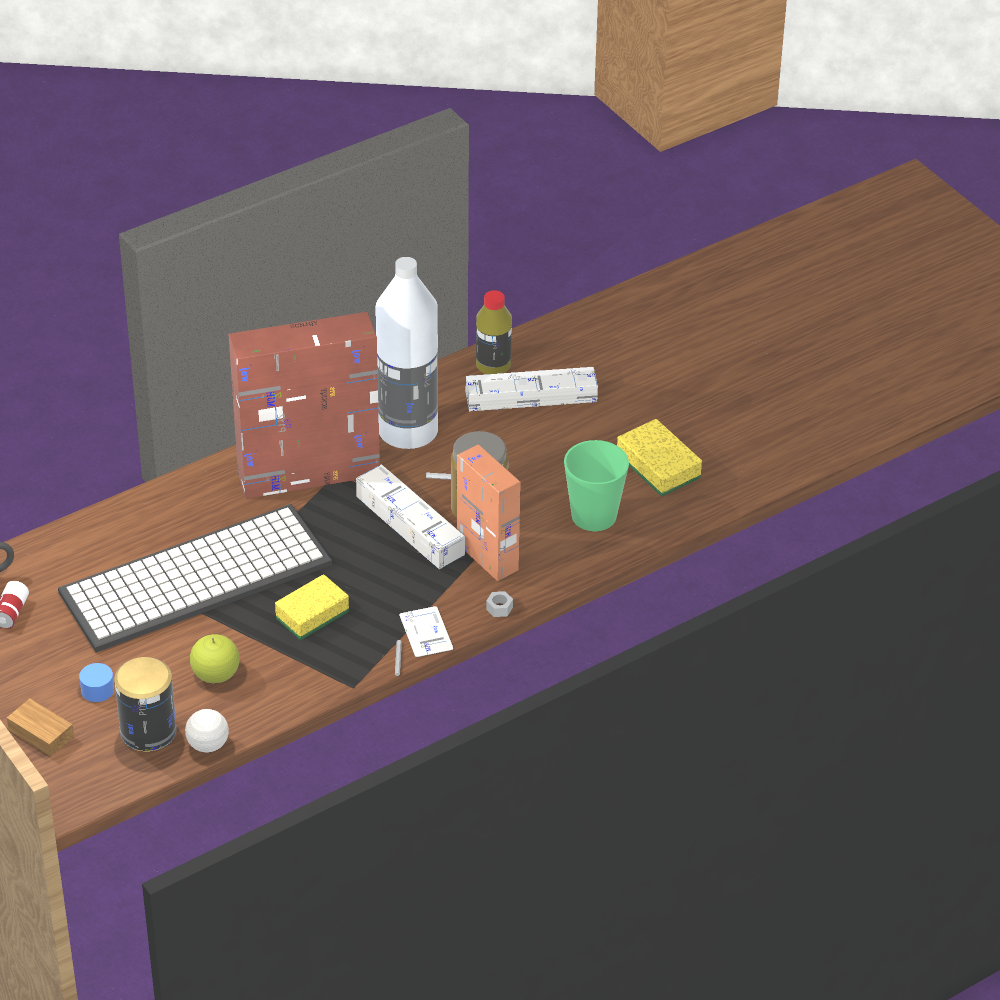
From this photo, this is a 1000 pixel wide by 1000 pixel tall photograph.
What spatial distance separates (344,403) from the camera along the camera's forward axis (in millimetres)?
4245

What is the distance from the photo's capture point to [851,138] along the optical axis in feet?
21.42

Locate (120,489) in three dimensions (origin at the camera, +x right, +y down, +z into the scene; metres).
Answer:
(-0.717, -0.020, 5.696)

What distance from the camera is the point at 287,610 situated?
411.2 centimetres

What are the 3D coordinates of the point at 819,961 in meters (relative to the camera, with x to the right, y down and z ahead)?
(0.479, 0.692, 4.519)

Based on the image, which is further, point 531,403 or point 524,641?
point 524,641

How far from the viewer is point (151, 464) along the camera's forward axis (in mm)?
5637

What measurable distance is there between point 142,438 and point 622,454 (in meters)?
1.61

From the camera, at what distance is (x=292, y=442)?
427.0cm

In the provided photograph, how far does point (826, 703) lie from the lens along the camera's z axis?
408.8 cm

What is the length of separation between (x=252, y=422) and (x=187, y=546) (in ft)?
0.64

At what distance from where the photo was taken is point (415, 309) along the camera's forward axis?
4.24m

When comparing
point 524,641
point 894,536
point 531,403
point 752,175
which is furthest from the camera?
point 752,175

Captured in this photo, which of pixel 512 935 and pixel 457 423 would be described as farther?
pixel 457 423

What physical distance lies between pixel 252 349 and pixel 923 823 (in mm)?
1219

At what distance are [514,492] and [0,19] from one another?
9.649 feet

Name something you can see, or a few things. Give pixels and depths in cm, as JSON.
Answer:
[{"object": "box", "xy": [305, 403], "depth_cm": 422.6}, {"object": "can", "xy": [145, 703], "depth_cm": 389.9}]

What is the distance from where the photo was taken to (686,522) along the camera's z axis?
14.093 feet
